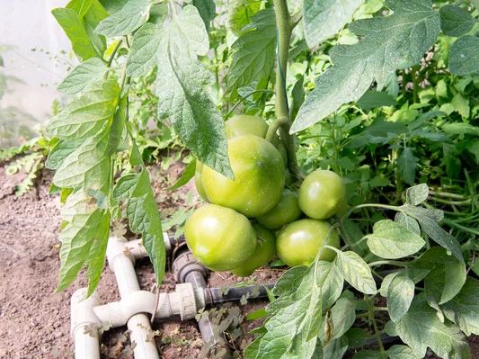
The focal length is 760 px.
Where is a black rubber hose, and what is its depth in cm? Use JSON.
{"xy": [236, 293], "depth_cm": 111.6}
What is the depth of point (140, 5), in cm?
68.9
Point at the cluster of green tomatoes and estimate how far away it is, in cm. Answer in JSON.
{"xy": [261, 207], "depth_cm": 74.1}
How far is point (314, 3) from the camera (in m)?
0.52
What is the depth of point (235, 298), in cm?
111.5
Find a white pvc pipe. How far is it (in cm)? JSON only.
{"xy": [148, 306], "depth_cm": 108.5}
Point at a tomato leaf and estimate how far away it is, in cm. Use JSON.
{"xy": [182, 85], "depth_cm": 64.1}
